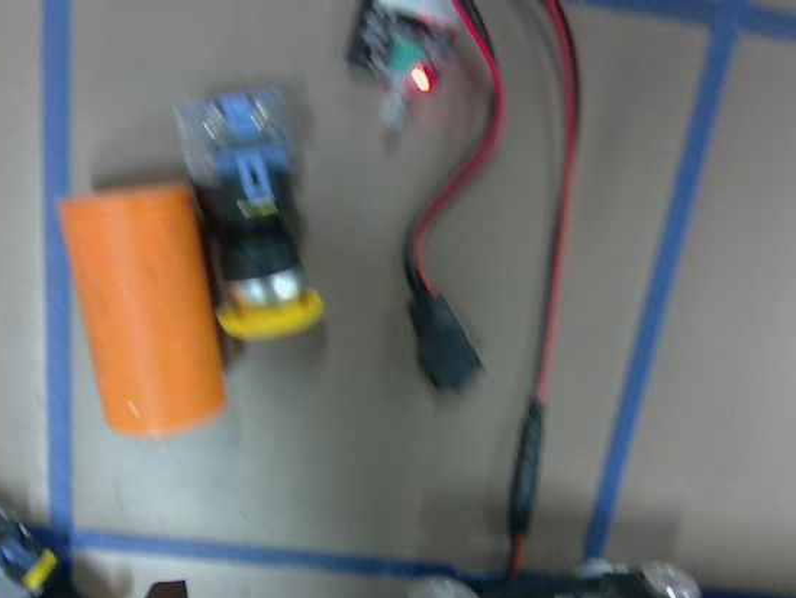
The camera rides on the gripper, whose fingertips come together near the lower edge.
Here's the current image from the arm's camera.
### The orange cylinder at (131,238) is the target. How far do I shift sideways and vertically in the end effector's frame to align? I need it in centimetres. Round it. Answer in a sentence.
The sideways and vertical offset from the gripper's axis to the orange cylinder at (131,238) is 8 cm to the left and 9 cm up.

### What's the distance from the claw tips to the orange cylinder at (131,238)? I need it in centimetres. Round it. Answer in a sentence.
The orange cylinder lies roughly 14 cm from the fingertips.

